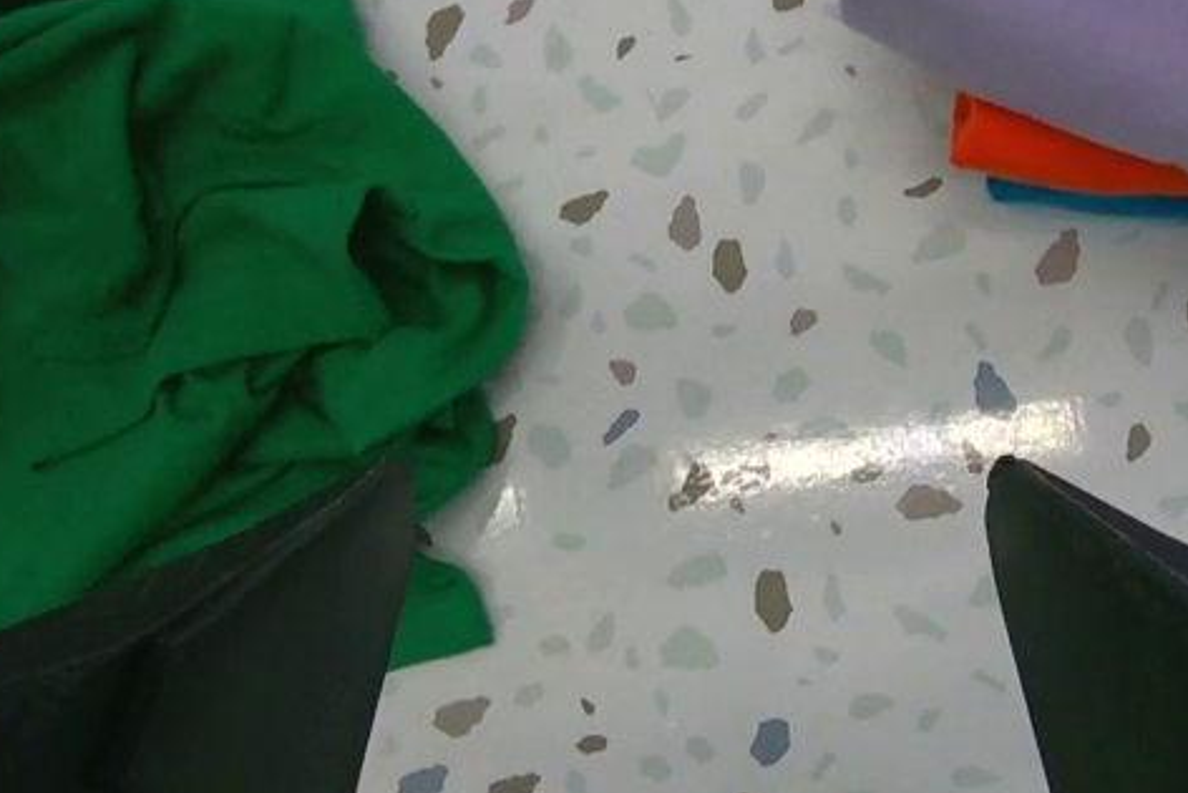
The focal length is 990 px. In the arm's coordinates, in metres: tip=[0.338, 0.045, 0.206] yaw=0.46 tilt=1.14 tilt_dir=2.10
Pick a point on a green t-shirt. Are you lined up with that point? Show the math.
Green t-shirt: pixel (159, 273)
Where the gripper would land if lowered vertically: (795, 563)
Error right in the image ≈ -0.215 m
Error up in the image ≈ 0.099 m
Image right, in the arm's axes = (cos(yaw), sin(yaw)) = (cos(0.46), sin(0.46)) = (0.896, 0.444)
Image up, in the arm's axes = (-sin(yaw), cos(yaw)) = (-0.444, 0.896)
Move = error right × image right + error up × image up = -0.215 × (0.896, 0.444) + 0.099 × (-0.444, 0.896) = (-0.237, -0.007) m
Target = tip + move = (0.338, 0.045) + (-0.237, -0.007) = (0.101, 0.038) m
Length of the move = √((-0.237)² + (-0.007)²) = 0.237 m
Lined up (within 0.02 m)? 0.237 ≥ 0.02, so no
